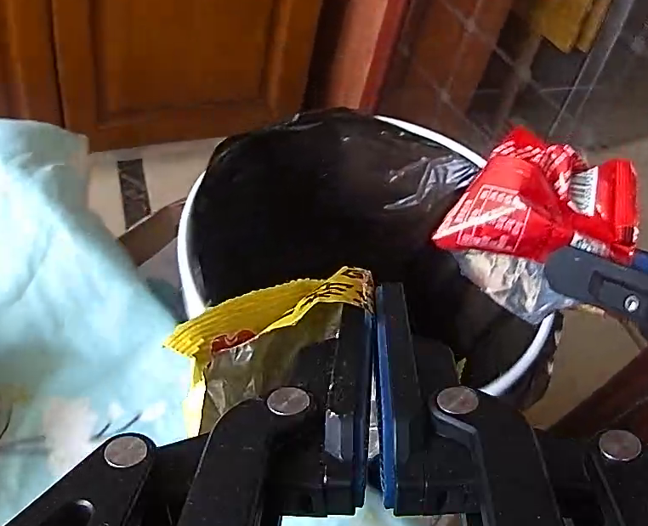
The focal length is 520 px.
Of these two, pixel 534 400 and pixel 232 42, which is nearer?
pixel 534 400

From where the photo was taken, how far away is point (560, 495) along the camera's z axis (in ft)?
0.219

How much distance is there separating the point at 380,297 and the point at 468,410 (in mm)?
42

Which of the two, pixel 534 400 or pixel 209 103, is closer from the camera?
pixel 534 400

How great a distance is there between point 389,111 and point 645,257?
67.3 centimetres

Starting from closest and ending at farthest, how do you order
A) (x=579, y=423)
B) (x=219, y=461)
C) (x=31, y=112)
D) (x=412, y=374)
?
(x=219, y=461) < (x=412, y=374) < (x=579, y=423) < (x=31, y=112)

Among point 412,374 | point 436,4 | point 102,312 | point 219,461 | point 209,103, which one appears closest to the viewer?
point 219,461

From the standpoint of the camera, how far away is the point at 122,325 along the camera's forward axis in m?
0.239

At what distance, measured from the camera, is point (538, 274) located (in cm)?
18.1

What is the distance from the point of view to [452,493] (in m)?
0.071

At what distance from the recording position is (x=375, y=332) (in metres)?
0.106

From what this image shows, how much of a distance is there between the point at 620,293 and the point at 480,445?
4.28 inches

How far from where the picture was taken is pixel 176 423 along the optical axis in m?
0.216

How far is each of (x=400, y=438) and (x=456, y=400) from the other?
0.011 m

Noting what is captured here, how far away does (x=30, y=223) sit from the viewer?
262mm

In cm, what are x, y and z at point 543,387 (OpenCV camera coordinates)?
(11.3, 6.9, 25.5)

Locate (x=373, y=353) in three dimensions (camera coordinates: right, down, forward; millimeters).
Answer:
(9, 18, 101)

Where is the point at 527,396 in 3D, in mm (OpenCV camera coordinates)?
(100, 71, 247)

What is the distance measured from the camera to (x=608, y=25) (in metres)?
0.395

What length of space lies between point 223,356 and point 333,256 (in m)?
0.265

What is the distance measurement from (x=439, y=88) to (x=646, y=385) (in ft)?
1.493

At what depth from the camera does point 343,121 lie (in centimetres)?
31.4

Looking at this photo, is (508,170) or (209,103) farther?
(209,103)
